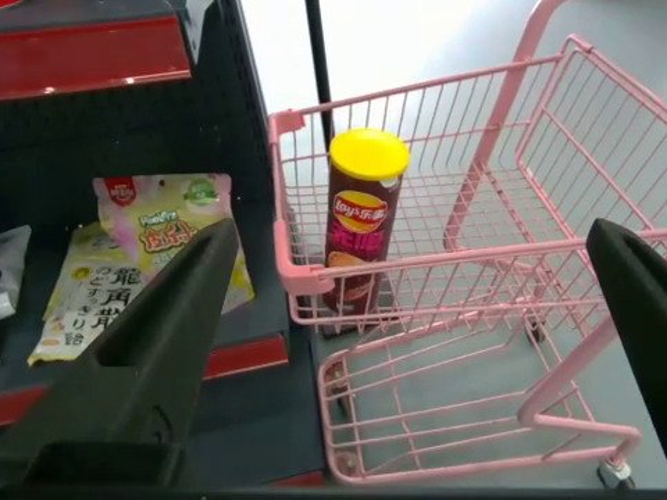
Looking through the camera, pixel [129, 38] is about 33 cm away.
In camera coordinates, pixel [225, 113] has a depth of 71 cm.
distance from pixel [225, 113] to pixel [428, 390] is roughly 75 cm
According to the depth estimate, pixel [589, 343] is 51 cm from the camera.
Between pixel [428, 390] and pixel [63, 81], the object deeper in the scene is pixel [428, 390].
